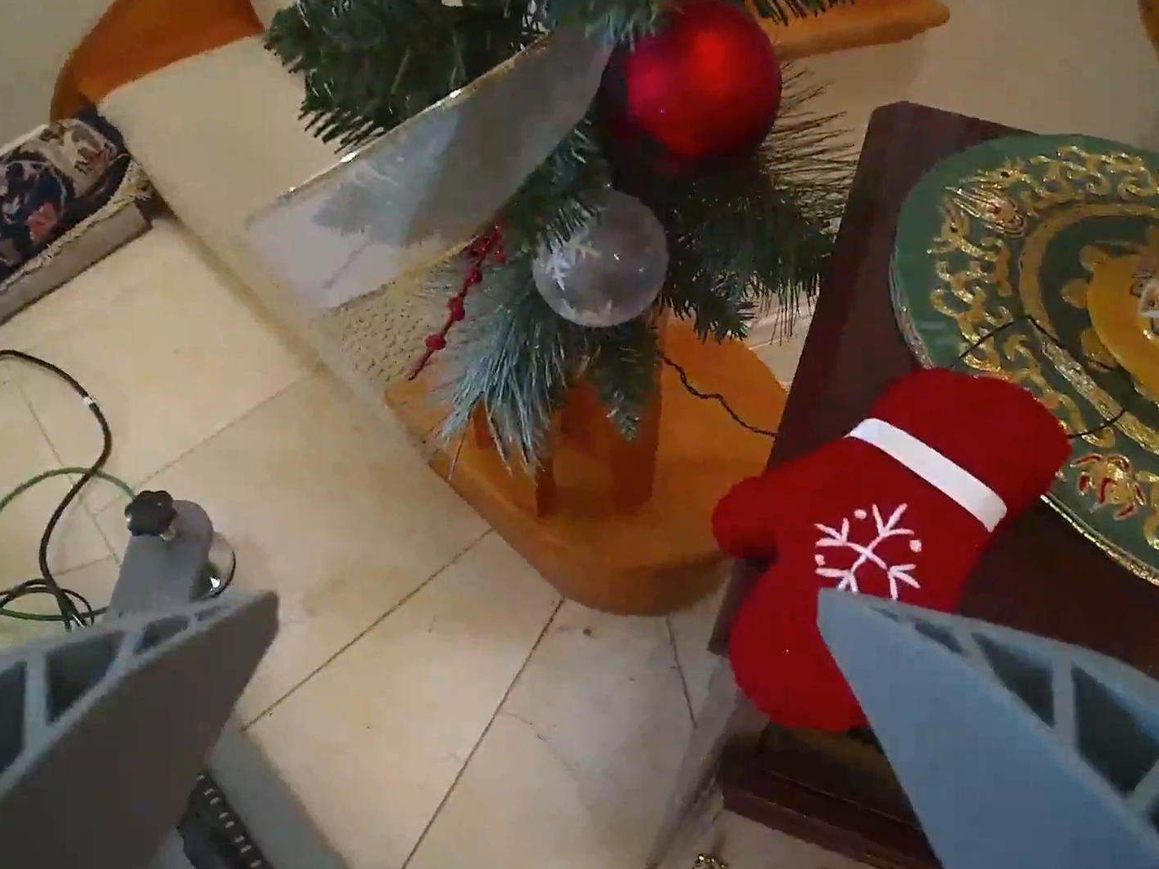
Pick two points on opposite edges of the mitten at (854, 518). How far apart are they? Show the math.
Physical size: about 6.1 cm
Edges: (788, 463), (956, 602)
Size in the image = sqrt((956 - 788)^2 + (602 - 463)^2) = 218 px
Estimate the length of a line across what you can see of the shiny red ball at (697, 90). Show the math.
Physical size: about 6.8 cm
Edges: (647, 137), (763, 30)
Size in the image = sqrt((763 - 647)^2 + (137 - 30)^2) = 158 px
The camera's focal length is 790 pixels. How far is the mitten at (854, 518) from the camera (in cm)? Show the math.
Distance from the camera = focal length * physical size / size in the image = 790 * 6.1 / 218 = 22.1 cm
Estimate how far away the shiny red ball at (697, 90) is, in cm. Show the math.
Distance from the camera = focal length * physical size / size in the image = 790 * 6.8 / 158 = 34.0 cm
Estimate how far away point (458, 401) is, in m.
0.505
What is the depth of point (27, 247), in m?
1.313
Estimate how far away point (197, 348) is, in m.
1.263
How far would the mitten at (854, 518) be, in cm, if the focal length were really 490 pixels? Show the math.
Distance from the camera = focal length * physical size / size in the image = 490 * 6.1 / 218 = 13.7 cm
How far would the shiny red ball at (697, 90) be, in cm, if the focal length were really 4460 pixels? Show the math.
Distance from the camera = focal length * physical size / size in the image = 4460 * 6.8 / 158 = 191.9 cm
